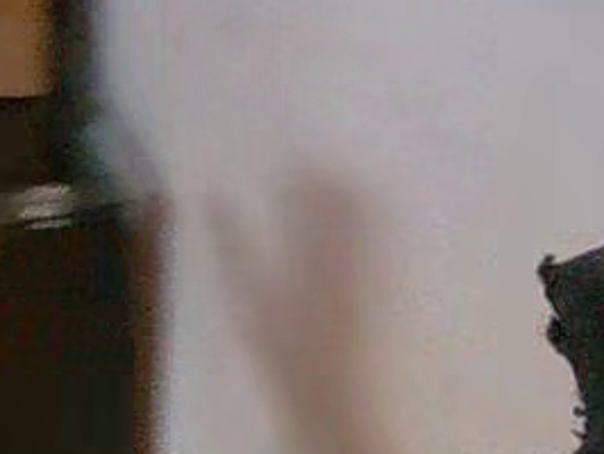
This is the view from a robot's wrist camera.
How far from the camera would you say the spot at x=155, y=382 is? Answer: 0.640 meters
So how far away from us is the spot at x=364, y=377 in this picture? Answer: 0.377 meters
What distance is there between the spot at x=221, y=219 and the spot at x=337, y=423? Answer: 0.129 meters
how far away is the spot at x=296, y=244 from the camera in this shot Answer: 0.406 meters
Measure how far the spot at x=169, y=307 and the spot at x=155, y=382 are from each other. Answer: 0.073 meters
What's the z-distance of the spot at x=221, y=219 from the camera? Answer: 0.483 meters
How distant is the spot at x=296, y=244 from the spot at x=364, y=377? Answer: 0.066 meters
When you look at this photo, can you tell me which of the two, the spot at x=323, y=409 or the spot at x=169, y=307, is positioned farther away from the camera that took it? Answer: The spot at x=169, y=307
